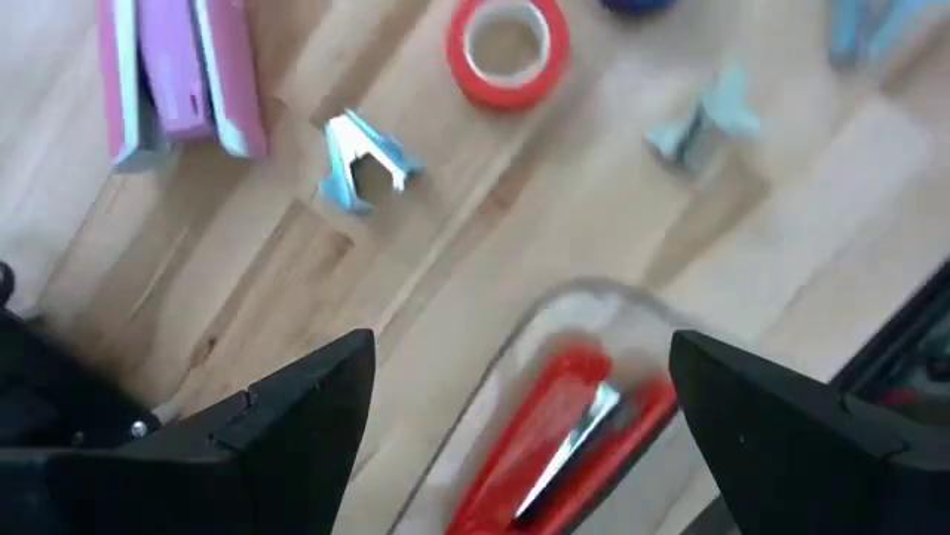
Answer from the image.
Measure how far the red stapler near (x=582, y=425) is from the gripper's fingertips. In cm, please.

17.2 centimeters

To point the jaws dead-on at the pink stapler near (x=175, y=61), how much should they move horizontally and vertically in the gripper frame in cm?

17.1 centimeters left, 7.4 centimeters up

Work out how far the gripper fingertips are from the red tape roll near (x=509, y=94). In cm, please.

17.9 centimeters

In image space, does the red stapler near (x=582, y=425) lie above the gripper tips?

no

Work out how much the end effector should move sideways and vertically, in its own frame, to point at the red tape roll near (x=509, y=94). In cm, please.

0.6 centimeters right, 5.7 centimeters up

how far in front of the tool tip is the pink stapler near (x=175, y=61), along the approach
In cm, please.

17.7 centimeters

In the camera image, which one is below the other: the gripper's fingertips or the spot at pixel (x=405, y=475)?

the spot at pixel (x=405, y=475)

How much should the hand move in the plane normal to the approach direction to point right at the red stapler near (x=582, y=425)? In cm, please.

4.6 centimeters right, 11.3 centimeters down

